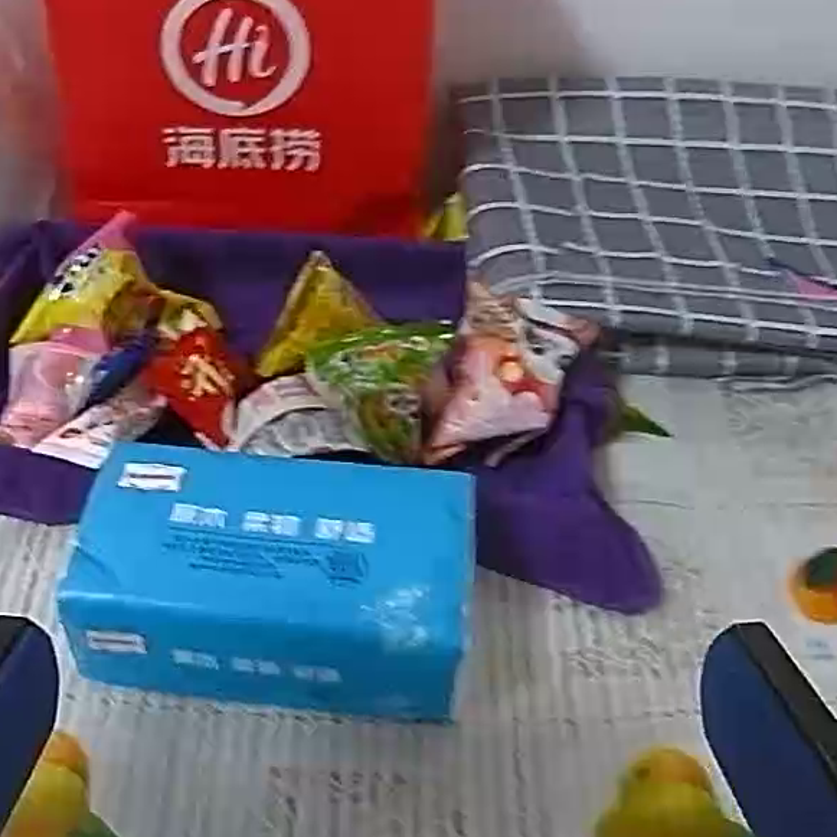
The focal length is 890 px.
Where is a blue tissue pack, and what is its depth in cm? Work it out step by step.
Location: (255, 579)
Opposite edges: (71, 560), (468, 599)
Size in pixels = sqrt((468 - 71)**2 + (599 - 560)**2) = 399 px
Actual size ~ 15.0 cm
Distance = focal length * actual size / size in pixels = 890 * 15.0 / 399 = 33.5 cm
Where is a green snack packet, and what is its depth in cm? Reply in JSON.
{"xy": [382, 378], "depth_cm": 41.0}
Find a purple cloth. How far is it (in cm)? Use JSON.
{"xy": [543, 522], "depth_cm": 38.1}
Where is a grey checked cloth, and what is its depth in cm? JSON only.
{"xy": [735, 229], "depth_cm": 54.3}
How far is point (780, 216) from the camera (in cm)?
55.4
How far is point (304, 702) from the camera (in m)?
0.333
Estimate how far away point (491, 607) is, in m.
0.382
